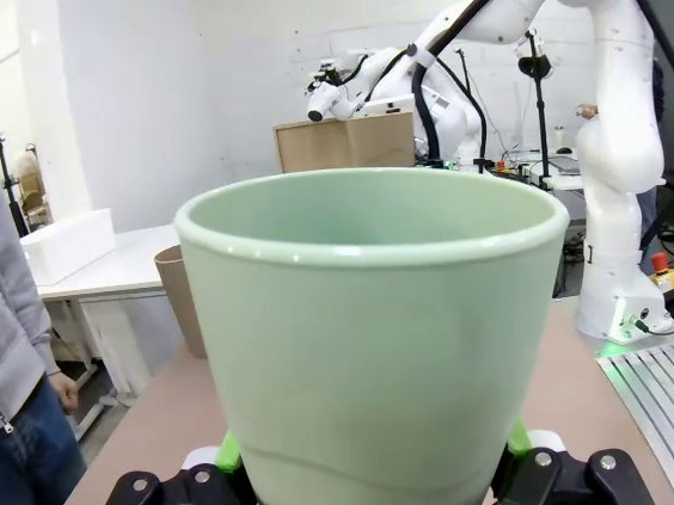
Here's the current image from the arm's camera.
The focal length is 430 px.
In camera coordinates, the spot at pixel column 151, row 171 has a depth of 7 ft.
The estimated distance from the spot at pixel column 159, row 343 to the spot at pixel column 122, row 302 is 1 ft.
Comparing the spot at pixel column 218, row 55 and the spot at pixel column 273, row 348, the more distant object is the spot at pixel column 218, row 55.
The nearer to the camera, of the spot at pixel column 122, row 302 and the spot at pixel column 324, row 485, is the spot at pixel column 324, row 485.
